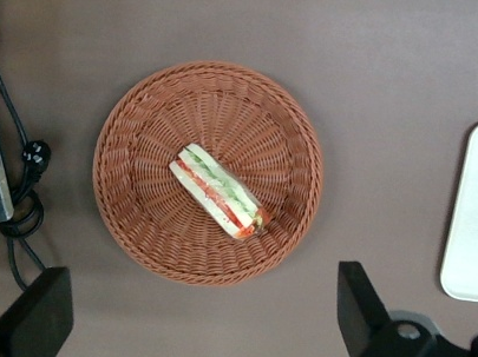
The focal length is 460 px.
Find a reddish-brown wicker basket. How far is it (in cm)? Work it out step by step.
Pixel: (220, 106)
Opposite edges: (93, 173), (321, 173)
Size in the image = 321 - 93 = 228 px
Real size ≈ 29.3 cm
Distance from the camera = focal length · real size / size in the image = 460 · 29.3 / 228 = 59.1 cm
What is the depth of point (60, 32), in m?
0.62
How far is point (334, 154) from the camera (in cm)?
64.2
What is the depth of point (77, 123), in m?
0.63
